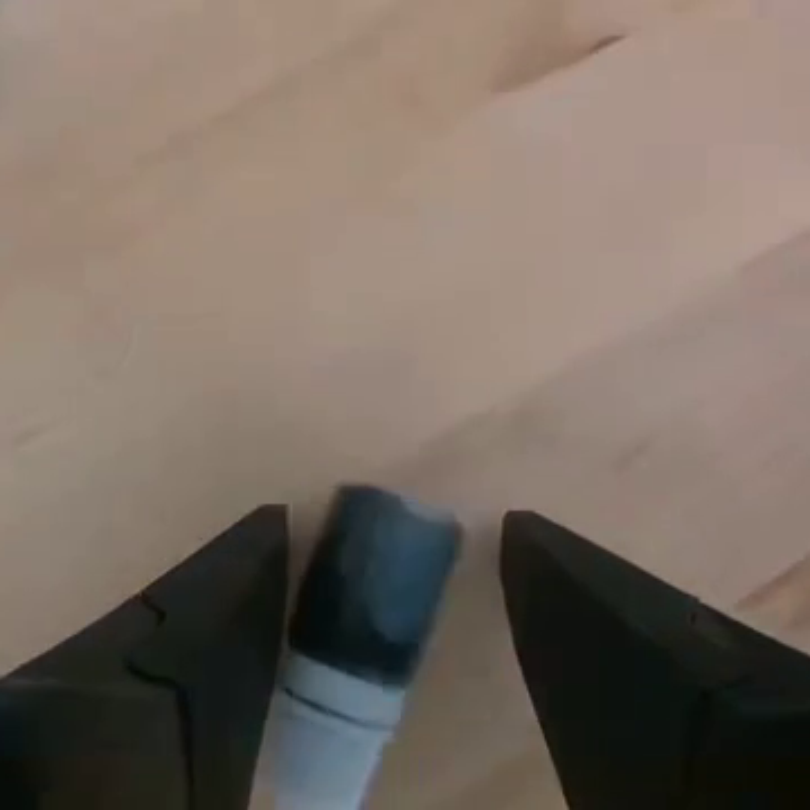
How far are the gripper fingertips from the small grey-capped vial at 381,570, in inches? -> 0.4
